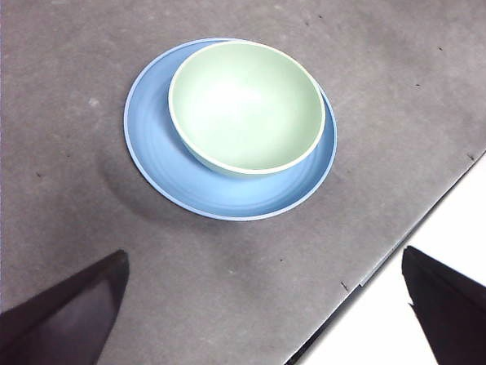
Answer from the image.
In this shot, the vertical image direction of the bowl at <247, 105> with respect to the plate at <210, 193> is up.
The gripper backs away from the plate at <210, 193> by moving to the right.
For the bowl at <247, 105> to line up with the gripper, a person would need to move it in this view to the right.
